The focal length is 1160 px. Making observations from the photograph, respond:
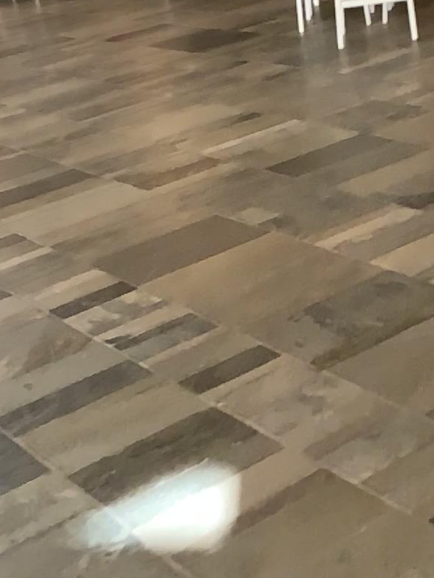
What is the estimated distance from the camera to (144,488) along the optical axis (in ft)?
9.17

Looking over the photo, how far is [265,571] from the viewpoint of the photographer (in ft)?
8.01

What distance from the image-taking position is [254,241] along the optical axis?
166 inches

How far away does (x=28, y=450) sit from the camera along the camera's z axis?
304 cm

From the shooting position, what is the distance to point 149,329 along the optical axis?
3632 mm

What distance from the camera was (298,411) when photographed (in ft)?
9.95

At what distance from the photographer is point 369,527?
2.53 meters
